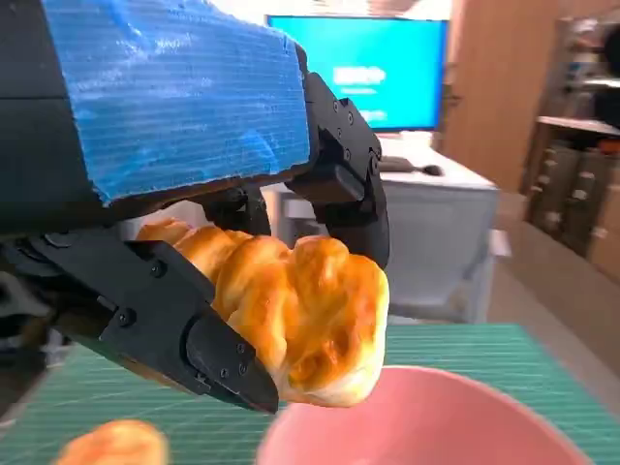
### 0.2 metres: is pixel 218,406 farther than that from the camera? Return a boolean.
true

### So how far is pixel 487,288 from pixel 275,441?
about 0.955 metres

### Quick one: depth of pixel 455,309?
about 1.044 metres

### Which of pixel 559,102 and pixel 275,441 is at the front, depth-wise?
pixel 275,441

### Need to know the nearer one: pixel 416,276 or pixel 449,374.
pixel 449,374

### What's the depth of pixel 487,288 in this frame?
about 1.033 metres

